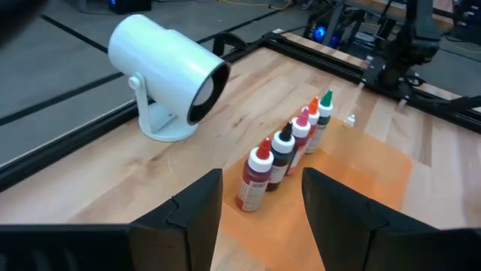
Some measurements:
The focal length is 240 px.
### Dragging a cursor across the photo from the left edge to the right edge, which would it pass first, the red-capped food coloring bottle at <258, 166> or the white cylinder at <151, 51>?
The white cylinder

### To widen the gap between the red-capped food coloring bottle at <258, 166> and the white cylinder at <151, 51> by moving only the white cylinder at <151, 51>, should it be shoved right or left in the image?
Left

